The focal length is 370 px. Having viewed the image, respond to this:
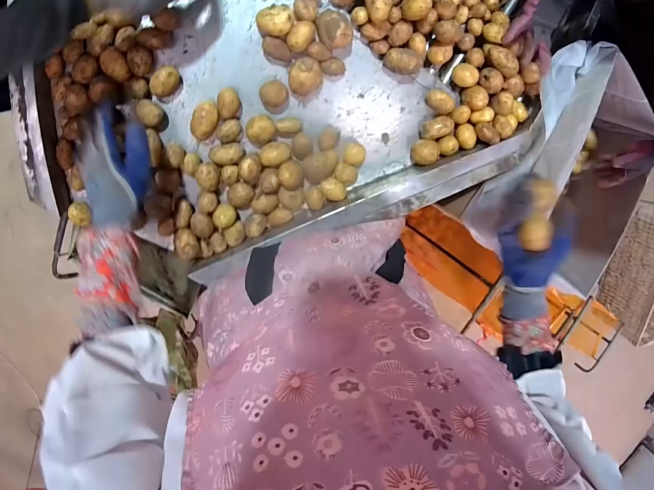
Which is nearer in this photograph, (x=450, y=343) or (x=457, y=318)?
(x=450, y=343)

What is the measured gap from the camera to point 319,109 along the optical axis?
0.52 metres

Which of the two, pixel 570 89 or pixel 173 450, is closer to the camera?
pixel 173 450

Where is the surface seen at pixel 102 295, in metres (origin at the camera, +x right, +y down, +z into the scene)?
(-0.232, 0.053, 0.327)

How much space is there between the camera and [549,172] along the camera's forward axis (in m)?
0.51

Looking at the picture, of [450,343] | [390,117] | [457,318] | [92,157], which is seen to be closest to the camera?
[450,343]

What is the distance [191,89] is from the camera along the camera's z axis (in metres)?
0.46

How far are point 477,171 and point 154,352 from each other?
0.53m

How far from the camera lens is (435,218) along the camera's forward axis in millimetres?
1378

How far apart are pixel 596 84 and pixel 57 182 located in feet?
2.88

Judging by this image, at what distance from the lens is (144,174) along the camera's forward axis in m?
0.39

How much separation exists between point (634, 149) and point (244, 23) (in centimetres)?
76.3

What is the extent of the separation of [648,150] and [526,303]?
461mm

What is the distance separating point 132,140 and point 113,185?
60mm

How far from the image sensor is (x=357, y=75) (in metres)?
0.50

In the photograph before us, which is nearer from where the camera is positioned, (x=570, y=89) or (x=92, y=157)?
(x=92, y=157)

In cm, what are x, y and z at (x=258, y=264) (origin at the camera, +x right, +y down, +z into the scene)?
(-8.0, 2.3, 42.8)

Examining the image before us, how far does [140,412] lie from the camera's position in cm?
25.0

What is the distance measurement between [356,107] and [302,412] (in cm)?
45.2

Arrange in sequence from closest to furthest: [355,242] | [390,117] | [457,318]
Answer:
[355,242] < [390,117] < [457,318]

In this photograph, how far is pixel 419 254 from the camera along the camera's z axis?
1321 mm

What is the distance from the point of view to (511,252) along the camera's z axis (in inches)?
16.51

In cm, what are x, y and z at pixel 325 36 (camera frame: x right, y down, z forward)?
(-0.4, -27.8, 43.5)
